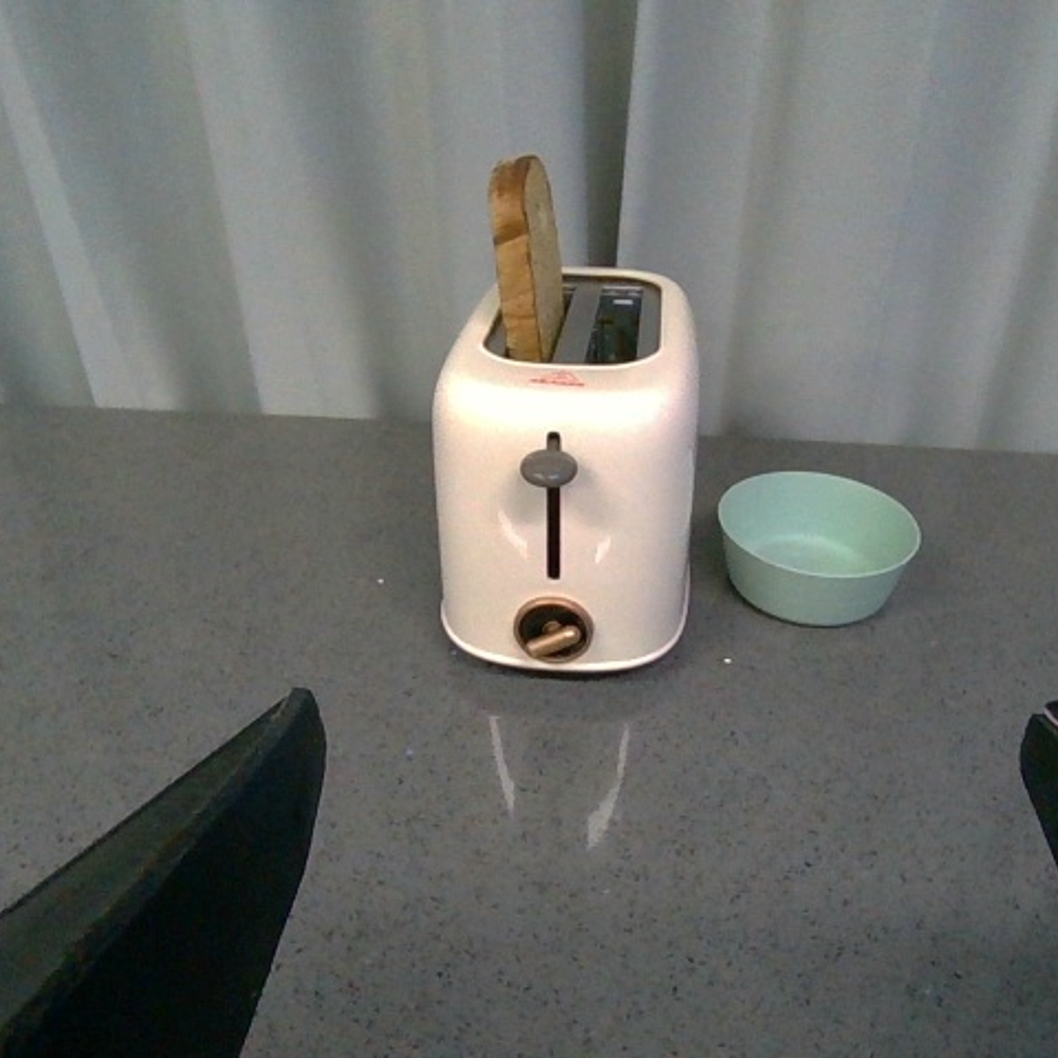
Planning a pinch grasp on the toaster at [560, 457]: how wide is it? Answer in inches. 4.8
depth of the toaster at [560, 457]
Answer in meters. 0.374
